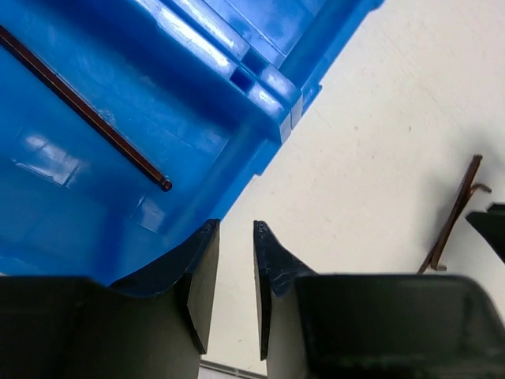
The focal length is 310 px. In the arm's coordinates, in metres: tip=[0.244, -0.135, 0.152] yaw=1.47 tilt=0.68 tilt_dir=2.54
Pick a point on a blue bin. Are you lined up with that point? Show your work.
Blue bin: at (245, 53)
Spot straight below the gripper: (184, 168)
Gap right in the picture ≈ 0.015 m
Gap up in the picture ≈ 0.081 m
Picture right, in the arm's axes = (cos(yaw), sin(yaw)) = (cos(1.47), sin(1.47)) = (0.101, 0.995)
Picture up, in the arm's axes = (-sin(yaw), cos(yaw)) = (-0.995, 0.101)
Move = gap right * picture right + gap up * picture up = 0.015 * (0.101, 0.995) + 0.081 * (-0.995, 0.101) = (-0.079, 0.023) m
New position = tip + move = (0.244, -0.135) + (-0.079, 0.023) = (0.165, -0.112) m
Distance to move = sqrt((-0.079)^2 + 0.023^2) = 0.082 m
Lined up (within 0.02 m)? 0.082 >= 0.02, so no
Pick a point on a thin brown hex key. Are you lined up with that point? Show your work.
Thin brown hex key: at (467, 189)
Spot straight below the gripper: (184, 168)
Gap right in the picture ≈ 0.353 m
Gap up in the picture ≈ -0.054 m
Picture right, in the arm's axes = (cos(yaw), sin(yaw)) = (cos(1.47), sin(1.47)) = (0.101, 0.995)
Picture up, in the arm's axes = (-sin(yaw), cos(yaw)) = (-0.995, 0.101)
Move = gap right * picture right + gap up * picture up = 0.353 * (0.101, 0.995) + (-0.054) * (-0.995, 0.101) = (0.089, 0.346) m
New position = tip + move = (0.244, -0.135) + (0.089, 0.346) = (0.333, 0.211) m
Distance to move = sqrt(0.089^2 + 0.346^2) = 0.357 m
Lined up (within 0.02 m)? 0.357 >= 0.02, so no
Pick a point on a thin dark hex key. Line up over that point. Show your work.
Thin dark hex key: at (28, 55)
Spot straight below the gripper: (184, 168)
Gap right in the picture ≈ -0.103 m
Gap up in the picture ≈ 0.088 m
Picture right, in the arm's axes = (cos(yaw), sin(yaw)) = (cos(1.47), sin(1.47)) = (0.101, 0.995)
Picture up, in the arm's axes = (-sin(yaw), cos(yaw)) = (-0.995, 0.101)
Move = gap right * picture right + gap up * picture up = -0.103 * (0.101, 0.995) + 0.088 * (-0.995, 0.101) = (-0.098, -0.094) m
New position = tip + move = (0.244, -0.135) + (-0.098, -0.094) = (0.146, -0.229) m
Distance to move = sqrt((-0.098)^2 + (-0.094)^2) = 0.136 m
Already lined up (within 0.02 m)? 0.136 >= 0.02, so no
